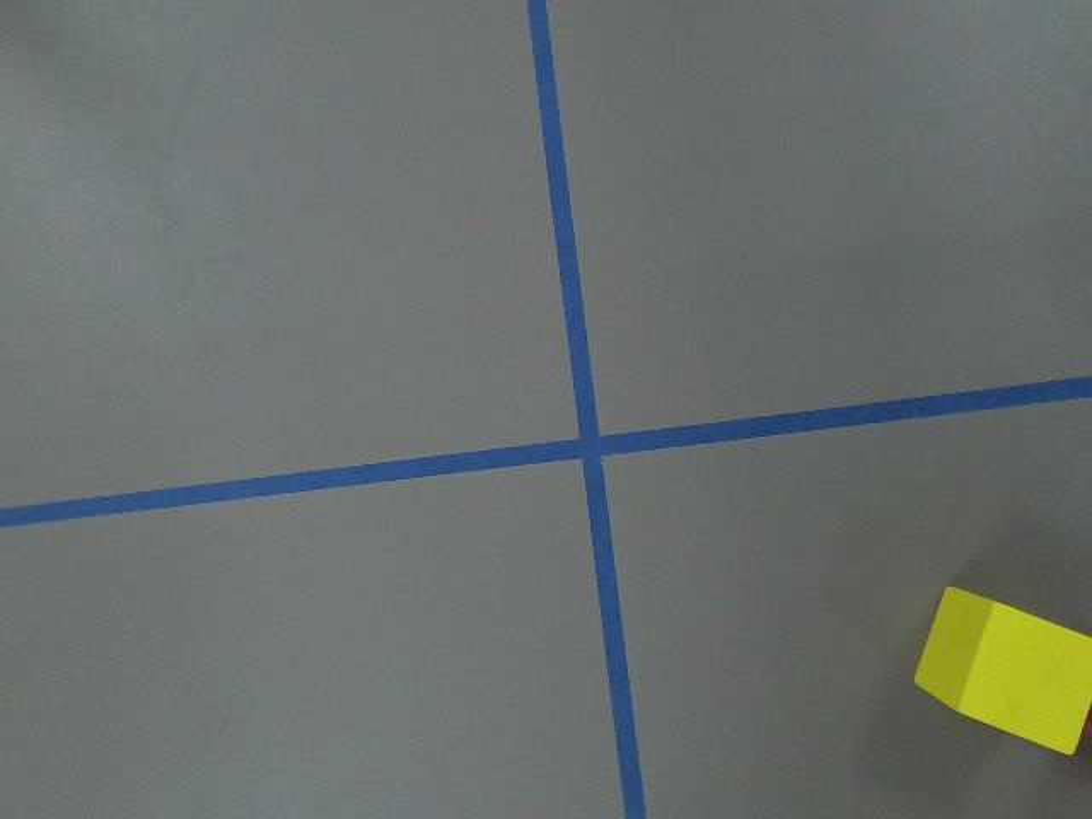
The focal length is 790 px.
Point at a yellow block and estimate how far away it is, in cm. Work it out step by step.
Pixel: (1007, 669)
Opposite edges: (989, 724), (1031, 614)
Apparent span = √((1031 - 989)² + (724 - 614)²) = 118 px
Real span ≈ 4.9 cm
Distance = focal length × real span / apparent span = 790 × 4.9 / 118 = 32.8 cm
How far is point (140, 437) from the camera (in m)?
0.423
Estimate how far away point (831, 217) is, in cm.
39.9
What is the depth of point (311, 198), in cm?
42.3
